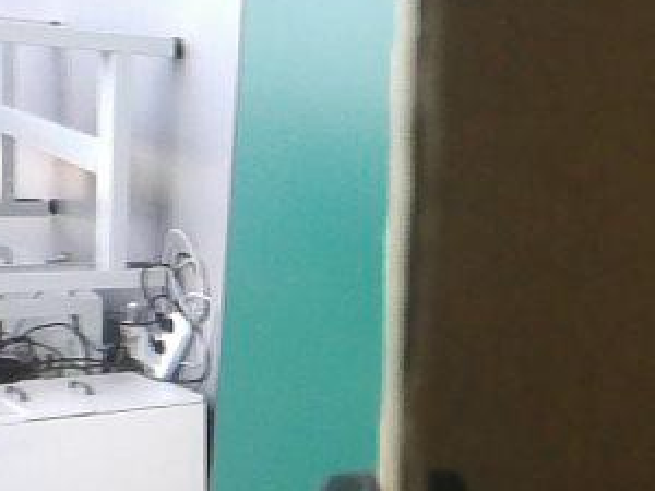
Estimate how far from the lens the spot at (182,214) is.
about 2.72 meters

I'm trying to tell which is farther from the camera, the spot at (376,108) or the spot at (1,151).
the spot at (1,151)

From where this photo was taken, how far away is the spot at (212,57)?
about 2.53 meters

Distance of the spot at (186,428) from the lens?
about 2.56 meters

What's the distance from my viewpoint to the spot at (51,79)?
about 3.41 meters

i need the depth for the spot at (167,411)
about 2.52 meters

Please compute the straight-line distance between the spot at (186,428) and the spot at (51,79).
about 1.37 meters

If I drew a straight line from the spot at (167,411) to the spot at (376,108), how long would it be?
about 2.14 meters

